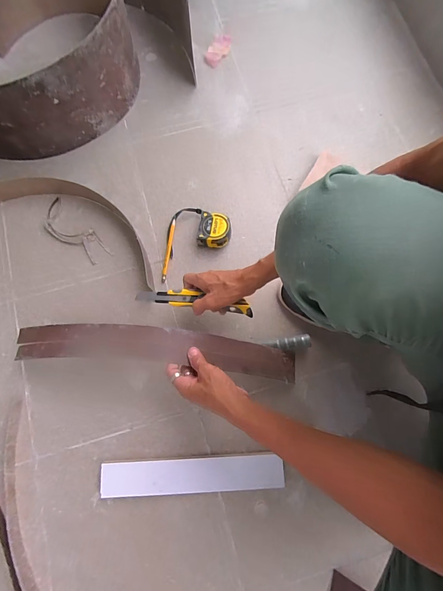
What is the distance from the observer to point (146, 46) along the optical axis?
76.4 centimetres

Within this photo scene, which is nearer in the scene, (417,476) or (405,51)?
(417,476)

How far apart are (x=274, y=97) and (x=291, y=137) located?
112 millimetres

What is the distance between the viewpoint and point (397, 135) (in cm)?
71.6

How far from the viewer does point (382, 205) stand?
0.645 feet

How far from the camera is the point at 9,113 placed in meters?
0.591

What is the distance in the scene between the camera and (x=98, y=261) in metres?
0.648

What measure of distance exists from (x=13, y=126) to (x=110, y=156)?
0.612 feet

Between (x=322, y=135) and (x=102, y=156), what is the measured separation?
51.2 cm

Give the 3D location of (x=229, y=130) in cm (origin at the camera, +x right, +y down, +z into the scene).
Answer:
(1.9, -38.4, 72.7)

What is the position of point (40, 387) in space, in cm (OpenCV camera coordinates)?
(-33.8, 17.1, 58.2)

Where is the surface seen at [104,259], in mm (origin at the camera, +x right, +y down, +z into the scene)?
(-245, -75, 649)

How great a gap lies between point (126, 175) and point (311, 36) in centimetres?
60.8

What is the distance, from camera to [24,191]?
0.661 meters

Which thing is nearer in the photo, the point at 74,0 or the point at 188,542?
the point at 188,542

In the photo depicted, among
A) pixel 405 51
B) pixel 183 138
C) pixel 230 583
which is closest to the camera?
pixel 230 583

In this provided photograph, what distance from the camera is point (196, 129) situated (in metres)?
0.720

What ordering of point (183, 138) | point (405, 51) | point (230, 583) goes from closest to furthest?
1. point (230, 583)
2. point (183, 138)
3. point (405, 51)

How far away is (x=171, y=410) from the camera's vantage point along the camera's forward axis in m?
0.573

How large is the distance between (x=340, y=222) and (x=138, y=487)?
538 millimetres

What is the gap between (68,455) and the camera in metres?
0.556

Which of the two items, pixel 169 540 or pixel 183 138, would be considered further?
pixel 183 138

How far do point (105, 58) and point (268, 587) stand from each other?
996 millimetres
